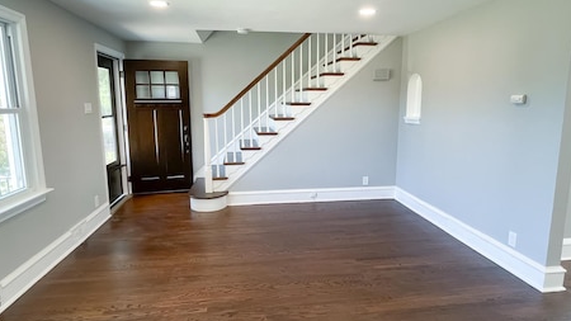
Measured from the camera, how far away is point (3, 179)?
2522 mm

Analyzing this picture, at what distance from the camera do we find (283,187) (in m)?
4.86

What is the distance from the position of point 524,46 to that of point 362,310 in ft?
8.09

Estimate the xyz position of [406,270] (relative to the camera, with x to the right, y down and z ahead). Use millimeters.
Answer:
(1083, 981, 2885)

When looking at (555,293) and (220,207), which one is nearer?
(555,293)

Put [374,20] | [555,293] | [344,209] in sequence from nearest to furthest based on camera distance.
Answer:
[555,293]
[374,20]
[344,209]

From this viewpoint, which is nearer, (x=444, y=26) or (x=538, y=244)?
(x=538, y=244)

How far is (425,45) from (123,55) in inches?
171

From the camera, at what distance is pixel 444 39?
367 centimetres

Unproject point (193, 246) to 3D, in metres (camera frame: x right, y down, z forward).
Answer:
(-0.95, 0.89, 3.39)

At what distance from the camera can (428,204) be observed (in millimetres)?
4174

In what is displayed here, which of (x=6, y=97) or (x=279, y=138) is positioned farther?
(x=279, y=138)

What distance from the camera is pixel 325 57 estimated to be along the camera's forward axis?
5240 millimetres

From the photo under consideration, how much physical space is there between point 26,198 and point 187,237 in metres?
1.51

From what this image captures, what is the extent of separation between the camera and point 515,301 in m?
2.43

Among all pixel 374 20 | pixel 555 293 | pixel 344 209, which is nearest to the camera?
pixel 555 293

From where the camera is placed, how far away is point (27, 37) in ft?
8.74

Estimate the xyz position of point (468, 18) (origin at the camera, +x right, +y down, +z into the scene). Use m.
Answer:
(1.85, -1.44, 3.23)

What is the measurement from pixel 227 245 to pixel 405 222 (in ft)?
7.24

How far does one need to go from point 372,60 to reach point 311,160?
170cm

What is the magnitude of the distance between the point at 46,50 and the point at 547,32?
13.7 ft

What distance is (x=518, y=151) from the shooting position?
2.74 m

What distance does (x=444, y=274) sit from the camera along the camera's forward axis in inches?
111
